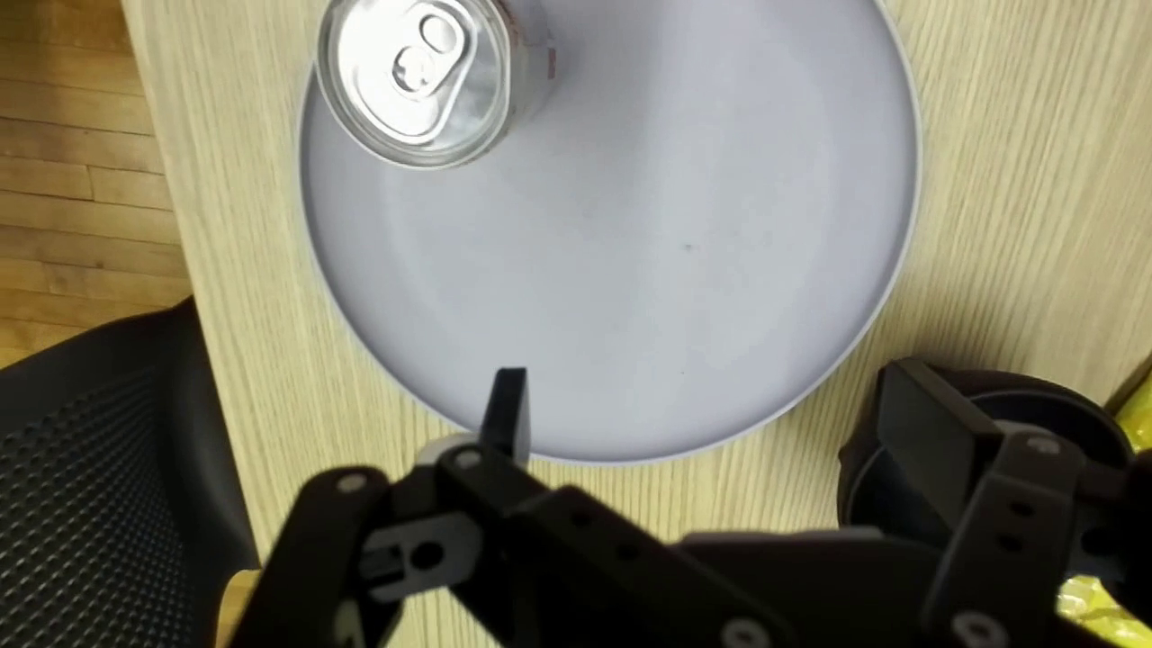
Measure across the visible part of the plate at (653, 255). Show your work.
True span ≈ 26.4 cm
Edges: (308, 231), (910, 231)
Span in pixels = 910 - 308 = 602 px
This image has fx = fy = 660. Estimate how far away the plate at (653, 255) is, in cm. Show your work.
Distance = focal length * true span / span in pixels = 660 * 26.4 / 602 = 28.9 cm
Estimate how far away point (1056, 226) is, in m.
0.296
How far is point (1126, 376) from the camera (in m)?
0.326
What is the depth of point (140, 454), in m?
0.597
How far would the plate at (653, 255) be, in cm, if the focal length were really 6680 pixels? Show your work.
Distance = focal length * true span / span in pixels = 6680 * 26.4 / 602 = 292.9 cm
